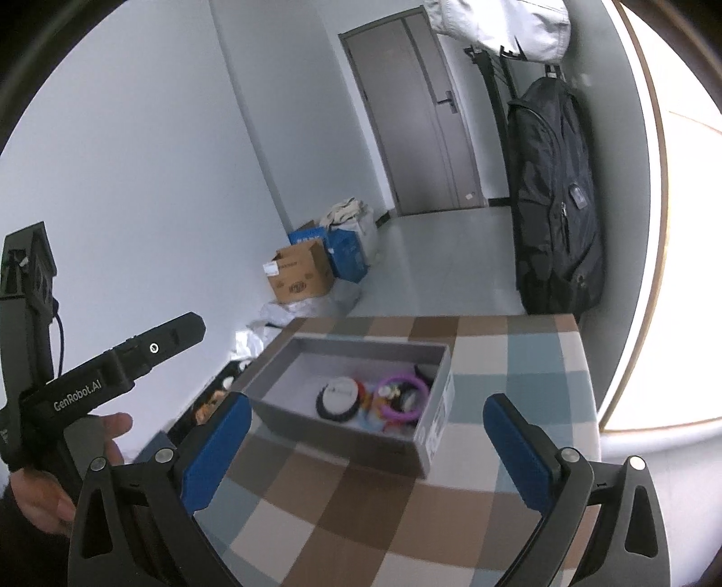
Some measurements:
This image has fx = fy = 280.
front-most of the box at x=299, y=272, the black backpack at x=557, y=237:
The black backpack
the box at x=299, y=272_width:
29.2 cm
